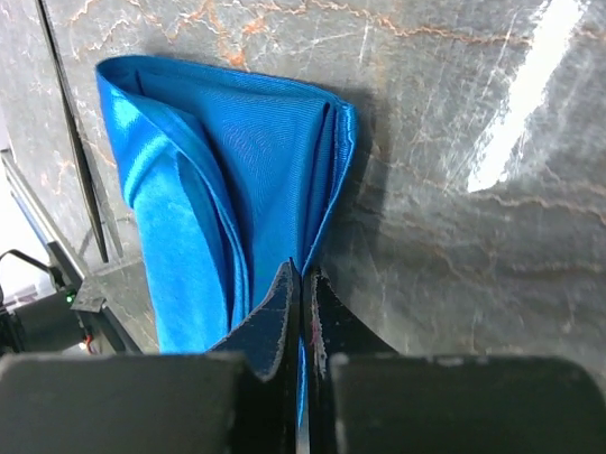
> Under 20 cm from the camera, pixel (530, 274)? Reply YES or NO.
YES
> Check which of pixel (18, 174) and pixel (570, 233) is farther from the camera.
My answer is pixel (18, 174).
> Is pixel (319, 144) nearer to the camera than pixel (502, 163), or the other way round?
That's pixel (502, 163).
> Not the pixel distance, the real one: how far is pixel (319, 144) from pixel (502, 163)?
Estimated: 5.5 cm.
